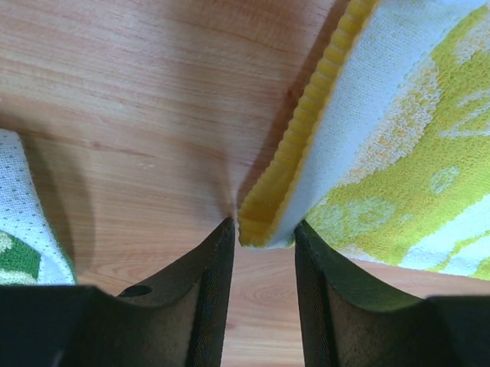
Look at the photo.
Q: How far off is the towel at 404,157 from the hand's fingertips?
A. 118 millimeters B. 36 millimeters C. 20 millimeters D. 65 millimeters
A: D
